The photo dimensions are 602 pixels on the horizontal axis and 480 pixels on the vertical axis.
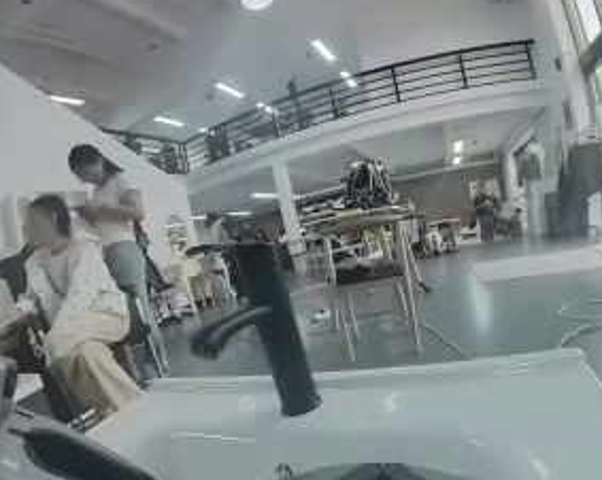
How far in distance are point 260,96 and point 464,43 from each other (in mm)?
4325

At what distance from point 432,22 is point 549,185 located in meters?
3.57

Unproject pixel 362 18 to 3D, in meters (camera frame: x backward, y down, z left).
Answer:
(-5.690, -4.256, -0.941)

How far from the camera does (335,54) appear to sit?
6434 millimetres

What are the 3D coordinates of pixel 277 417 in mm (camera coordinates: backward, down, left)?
(-316, 186, 32)

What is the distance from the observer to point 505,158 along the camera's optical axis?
5169mm

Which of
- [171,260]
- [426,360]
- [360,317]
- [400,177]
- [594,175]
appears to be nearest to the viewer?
[426,360]

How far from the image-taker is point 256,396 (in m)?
0.38

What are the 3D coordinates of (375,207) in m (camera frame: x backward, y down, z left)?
(-2.153, -0.231, -0.489)

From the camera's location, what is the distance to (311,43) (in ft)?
21.22

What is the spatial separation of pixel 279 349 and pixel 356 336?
5.492 feet

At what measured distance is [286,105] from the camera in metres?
6.78

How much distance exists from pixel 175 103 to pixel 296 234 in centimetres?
448.7

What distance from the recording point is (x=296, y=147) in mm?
6417

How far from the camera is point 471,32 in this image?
4823mm

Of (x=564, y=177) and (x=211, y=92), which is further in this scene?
(x=211, y=92)

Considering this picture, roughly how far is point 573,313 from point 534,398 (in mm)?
1682

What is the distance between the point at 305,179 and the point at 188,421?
22.228 feet

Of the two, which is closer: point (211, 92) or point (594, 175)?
point (594, 175)

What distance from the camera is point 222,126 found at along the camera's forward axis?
24.511 ft

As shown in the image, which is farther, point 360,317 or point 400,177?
point 400,177

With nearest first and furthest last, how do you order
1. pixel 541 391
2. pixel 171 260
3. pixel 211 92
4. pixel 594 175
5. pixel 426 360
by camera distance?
pixel 541 391, pixel 426 360, pixel 594 175, pixel 171 260, pixel 211 92

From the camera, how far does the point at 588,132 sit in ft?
9.73
